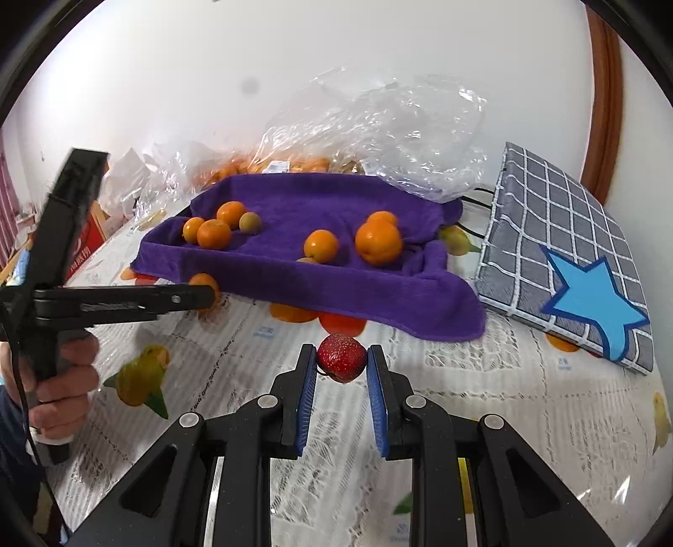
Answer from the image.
Depth to the tabletop at (483, 400), please. Answer in centimetres.
Answer: 14.3
Depth to the spot at (319, 233), please. Answer in centimetres.
Answer: 23.8
Depth to the spot at (155, 439), please. Answer in centimetres.
Answer: 12.3
Depth to the spot at (505, 195), please. Answer in centimetres.
Answer: 26.3
Depth to the spot at (267, 216), please. Answer in centimetres.
Answer: 32.9
